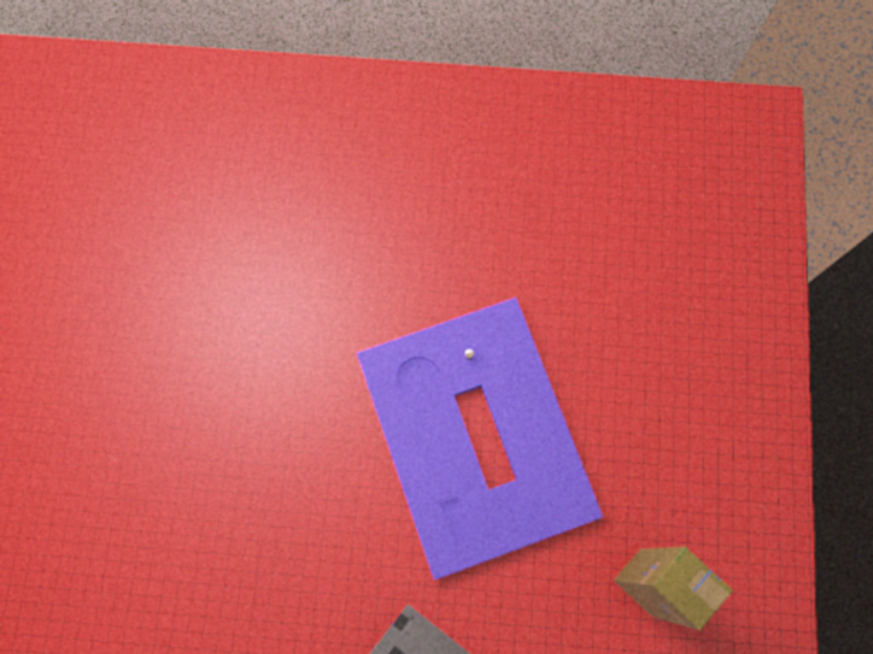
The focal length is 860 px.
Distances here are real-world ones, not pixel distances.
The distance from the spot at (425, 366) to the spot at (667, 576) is 0.273 m.
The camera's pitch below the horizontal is 75°.
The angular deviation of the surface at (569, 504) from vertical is 90°.
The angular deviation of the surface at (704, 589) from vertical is 90°.
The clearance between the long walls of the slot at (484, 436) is 0.025 m.
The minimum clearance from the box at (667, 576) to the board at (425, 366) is 0.040 m.
